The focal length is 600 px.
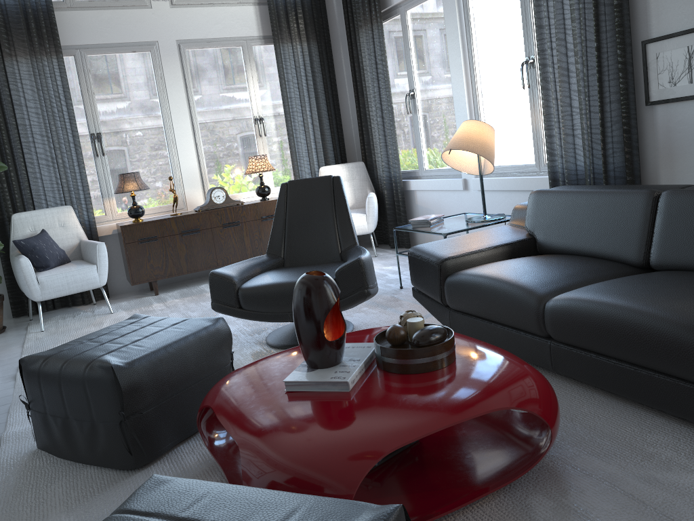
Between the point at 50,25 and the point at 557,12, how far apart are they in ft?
12.3

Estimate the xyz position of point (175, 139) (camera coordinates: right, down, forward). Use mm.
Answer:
(-1513, -853, 5288)

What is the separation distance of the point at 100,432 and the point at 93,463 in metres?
0.14

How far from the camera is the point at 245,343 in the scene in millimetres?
3228

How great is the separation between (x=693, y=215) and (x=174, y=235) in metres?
3.76

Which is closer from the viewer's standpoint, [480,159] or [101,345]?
[101,345]

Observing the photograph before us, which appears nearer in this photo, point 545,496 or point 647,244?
point 545,496

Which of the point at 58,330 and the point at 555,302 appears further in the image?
the point at 58,330

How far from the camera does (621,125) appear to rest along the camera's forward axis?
3.20 meters

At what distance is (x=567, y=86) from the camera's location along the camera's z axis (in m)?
3.41

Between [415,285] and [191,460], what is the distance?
1383 mm

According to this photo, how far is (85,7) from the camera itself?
193 inches

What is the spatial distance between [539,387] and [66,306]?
4.32 metres

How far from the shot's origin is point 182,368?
215cm

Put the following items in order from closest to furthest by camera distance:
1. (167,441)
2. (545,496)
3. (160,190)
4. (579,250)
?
(545,496) < (167,441) < (579,250) < (160,190)

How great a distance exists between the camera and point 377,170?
5627 mm

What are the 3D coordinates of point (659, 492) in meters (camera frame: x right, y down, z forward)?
(0.78, 0.63, 1.49)

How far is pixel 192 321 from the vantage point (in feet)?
7.81

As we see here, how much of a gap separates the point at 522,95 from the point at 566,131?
0.62 metres

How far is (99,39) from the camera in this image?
4967mm

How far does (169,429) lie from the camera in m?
2.10

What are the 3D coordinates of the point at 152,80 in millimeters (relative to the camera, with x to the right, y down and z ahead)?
(-1678, -1347, 5189)

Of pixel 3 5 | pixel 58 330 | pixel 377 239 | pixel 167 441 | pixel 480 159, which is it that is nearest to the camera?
pixel 167 441
